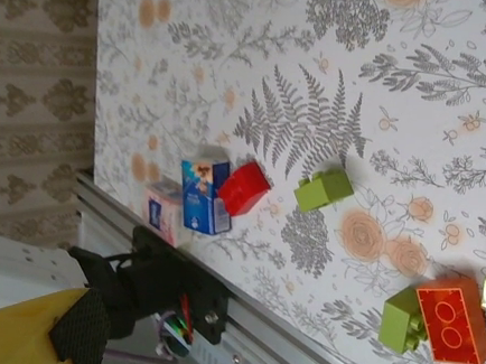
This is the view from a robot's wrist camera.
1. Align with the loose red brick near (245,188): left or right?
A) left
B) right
A)
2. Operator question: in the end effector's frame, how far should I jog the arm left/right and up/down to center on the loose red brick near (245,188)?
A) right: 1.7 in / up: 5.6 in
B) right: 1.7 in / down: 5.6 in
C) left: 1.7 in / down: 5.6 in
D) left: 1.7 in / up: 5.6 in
C)
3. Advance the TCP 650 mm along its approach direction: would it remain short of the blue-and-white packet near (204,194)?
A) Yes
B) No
B)
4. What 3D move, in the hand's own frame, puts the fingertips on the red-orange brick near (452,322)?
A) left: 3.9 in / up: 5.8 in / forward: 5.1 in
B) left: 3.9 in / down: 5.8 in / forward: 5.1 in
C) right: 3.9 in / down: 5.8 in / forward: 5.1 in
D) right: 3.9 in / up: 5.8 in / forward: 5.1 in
C)
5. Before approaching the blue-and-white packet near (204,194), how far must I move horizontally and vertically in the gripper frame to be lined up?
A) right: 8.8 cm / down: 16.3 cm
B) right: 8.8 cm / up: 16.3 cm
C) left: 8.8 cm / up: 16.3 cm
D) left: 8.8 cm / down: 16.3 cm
D)
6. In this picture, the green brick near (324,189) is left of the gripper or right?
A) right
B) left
A)
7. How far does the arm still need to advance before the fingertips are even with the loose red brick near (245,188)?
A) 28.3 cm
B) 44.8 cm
A)
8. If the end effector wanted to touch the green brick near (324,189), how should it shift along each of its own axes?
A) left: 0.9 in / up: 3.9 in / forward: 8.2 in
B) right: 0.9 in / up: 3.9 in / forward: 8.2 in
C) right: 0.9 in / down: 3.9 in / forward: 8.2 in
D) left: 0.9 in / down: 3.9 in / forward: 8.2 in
C)
